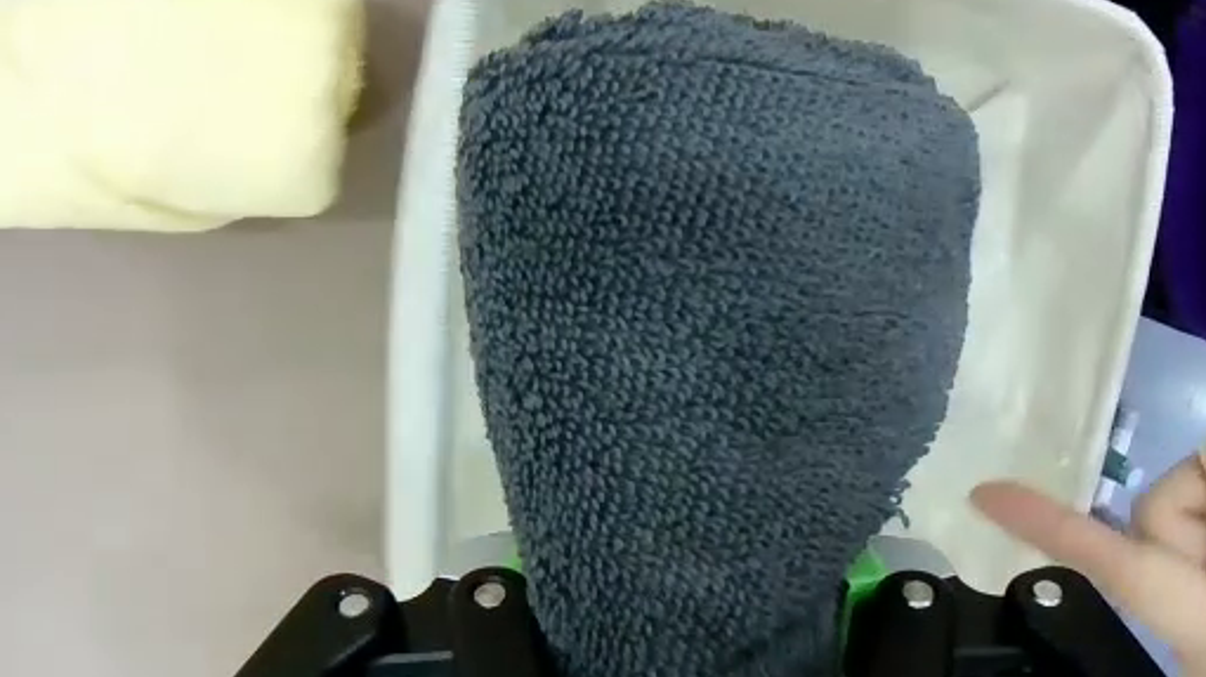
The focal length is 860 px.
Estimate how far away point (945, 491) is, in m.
0.342
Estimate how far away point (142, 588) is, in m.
0.288
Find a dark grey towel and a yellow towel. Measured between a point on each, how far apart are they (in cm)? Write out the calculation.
Dark grey towel: at (721, 206), depth ≈ 9.6 cm
Yellow towel: at (180, 100), depth ≈ 19.7 cm
Gap in the image plane ≈ 14.7 cm
Depth gap = 19.7 − 9.6 = 10.1 cm
Straight-line distance = √(gap in the image plane² + depth gap²) = √(14.7² + 10.1²) = 17.8 cm
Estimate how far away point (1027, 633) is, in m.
0.098
